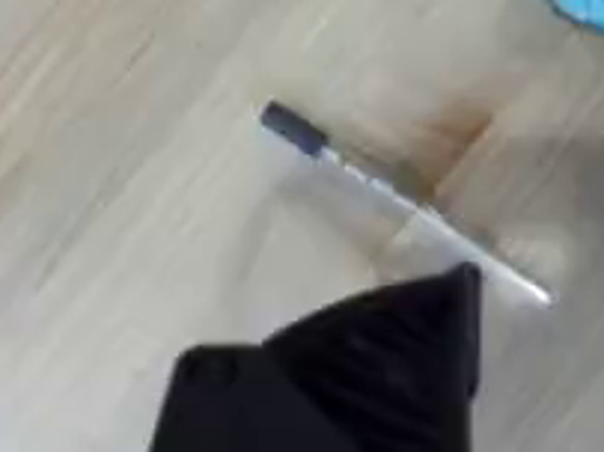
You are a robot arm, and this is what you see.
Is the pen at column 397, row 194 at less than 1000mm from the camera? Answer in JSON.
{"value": true}
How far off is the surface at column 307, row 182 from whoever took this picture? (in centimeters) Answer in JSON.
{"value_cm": 41.1}
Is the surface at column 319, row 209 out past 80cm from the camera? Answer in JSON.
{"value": false}
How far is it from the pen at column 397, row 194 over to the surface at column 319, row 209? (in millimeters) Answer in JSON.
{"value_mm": 30}
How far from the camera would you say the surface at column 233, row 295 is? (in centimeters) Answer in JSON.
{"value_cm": 41.4}
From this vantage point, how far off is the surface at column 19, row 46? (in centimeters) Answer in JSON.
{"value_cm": 43.5}
